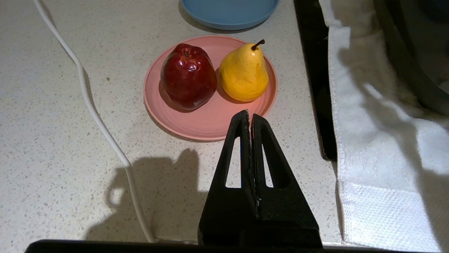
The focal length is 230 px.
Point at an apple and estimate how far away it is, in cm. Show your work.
Pixel: (188, 75)
Edges: (168, 56), (210, 98)
Size in the image = √((210 − 168)² + (98 − 56)²) = 59 px
Real size ≈ 7.2 cm
Distance = focal length × real size ÷ size in the image = 230 × 7.2 ÷ 59 = 28.1 cm
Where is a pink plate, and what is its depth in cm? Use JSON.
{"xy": [207, 123], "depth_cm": 31.6}
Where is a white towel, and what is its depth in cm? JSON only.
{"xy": [379, 151], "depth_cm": 29.8}
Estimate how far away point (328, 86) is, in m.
0.36
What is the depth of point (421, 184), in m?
0.28
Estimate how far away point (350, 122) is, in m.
0.32
